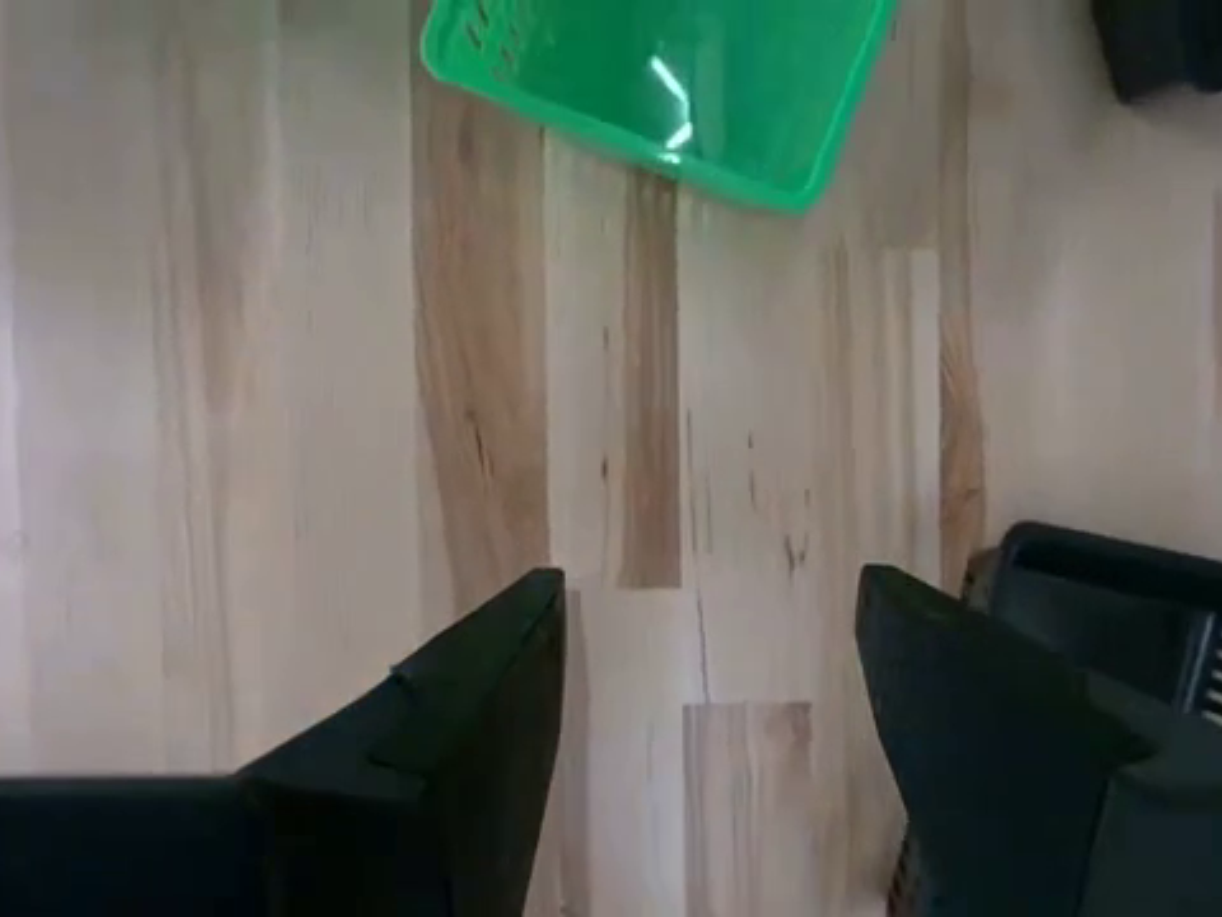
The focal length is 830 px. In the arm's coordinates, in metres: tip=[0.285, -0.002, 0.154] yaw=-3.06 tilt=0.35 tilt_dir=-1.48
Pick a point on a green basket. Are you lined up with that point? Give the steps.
Green basket: at (706, 87)
Spot straight below the gripper: (680, 524)
Error right in the image ≈ 0.009 m
Error up in the image ≈ 0.146 m
Image right, in the arm's axes = (cos(yaw), sin(yaw)) = (cos(-3.06), sin(-3.06)) = (-0.997, -0.082)
Image up, in the arm's axes = (-sin(yaw), cos(yaw)) = (0.082, -0.997)
Move = error right × image right + error up × image up = 0.009 × (-0.997, -0.082) + 0.146 × (0.082, -0.997) = (0.003, -0.146) m
New position = tip + move = (0.285, -0.002) + (0.003, -0.146) = (0.288, -0.148) m
Distance to move = √(0.003² + (-0.146)²) = 0.146 m
Lined up (within 0.02 m)? 0.146 ≥ 0.02, so no
